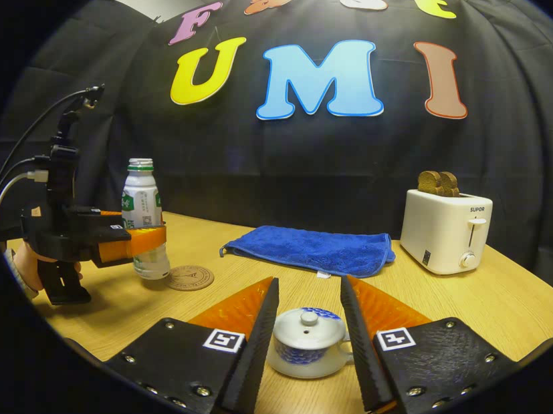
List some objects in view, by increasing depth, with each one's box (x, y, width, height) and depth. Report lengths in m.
1. white toaster: [400, 190, 93, 84], 0.301 m
2. round wooden coaster: [167, 266, 47, 25], 0.301 m
3. blue towel: [220, 226, 175, 52], 0.381 m
4. blue letter M: [257, 40, 127, 80], 0.536 m
5. yellow letter U: [170, 37, 76, 68], 0.622 m

